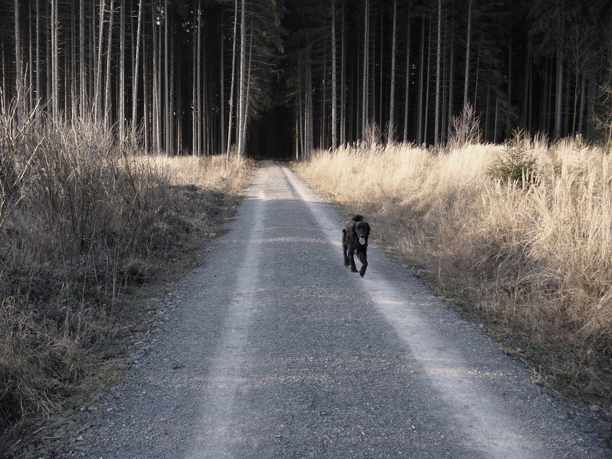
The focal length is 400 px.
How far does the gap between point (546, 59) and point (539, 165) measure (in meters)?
30.8

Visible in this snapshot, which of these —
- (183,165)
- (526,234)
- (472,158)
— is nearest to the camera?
(526,234)

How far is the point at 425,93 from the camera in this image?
38.1m

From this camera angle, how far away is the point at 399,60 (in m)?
37.4

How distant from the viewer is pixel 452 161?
12.3 metres

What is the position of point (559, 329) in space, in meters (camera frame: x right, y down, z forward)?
(2.72, 1.07, 4.31)

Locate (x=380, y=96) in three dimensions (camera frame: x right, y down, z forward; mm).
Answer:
(6922, -12391, 37406)

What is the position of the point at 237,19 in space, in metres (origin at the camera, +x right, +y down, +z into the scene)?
(-4.55, -13.90, 26.56)

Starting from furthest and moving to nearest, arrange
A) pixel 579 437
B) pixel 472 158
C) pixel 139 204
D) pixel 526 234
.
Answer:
pixel 472 158 → pixel 139 204 → pixel 526 234 → pixel 579 437

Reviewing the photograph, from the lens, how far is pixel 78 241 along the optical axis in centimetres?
579

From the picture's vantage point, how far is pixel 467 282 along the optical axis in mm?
5965

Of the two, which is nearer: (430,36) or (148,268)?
(148,268)

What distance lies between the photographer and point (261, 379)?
134 inches

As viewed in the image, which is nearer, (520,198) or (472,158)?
(520,198)

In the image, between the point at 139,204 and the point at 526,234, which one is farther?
the point at 139,204

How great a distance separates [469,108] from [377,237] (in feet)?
27.6

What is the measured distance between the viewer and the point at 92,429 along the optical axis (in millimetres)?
2795

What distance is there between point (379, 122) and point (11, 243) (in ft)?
120

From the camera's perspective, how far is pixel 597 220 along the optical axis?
4.93 m

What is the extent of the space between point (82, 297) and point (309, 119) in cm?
3122

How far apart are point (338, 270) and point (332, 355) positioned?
2863 mm

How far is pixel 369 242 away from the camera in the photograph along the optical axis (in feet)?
29.2

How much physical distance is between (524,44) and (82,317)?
4334cm
